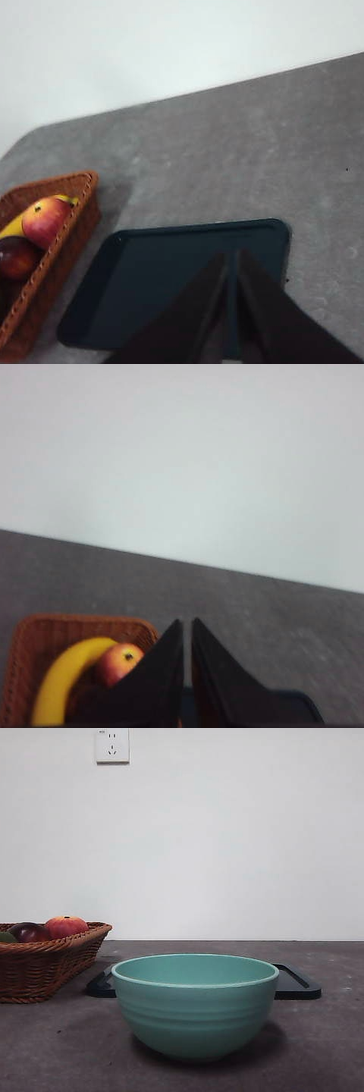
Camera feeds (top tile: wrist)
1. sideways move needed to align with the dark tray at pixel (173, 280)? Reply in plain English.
Probably 2.6 in left.
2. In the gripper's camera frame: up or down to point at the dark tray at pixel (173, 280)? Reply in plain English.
Nudge it down.
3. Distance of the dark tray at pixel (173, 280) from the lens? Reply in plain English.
Approximately 18.9 in.
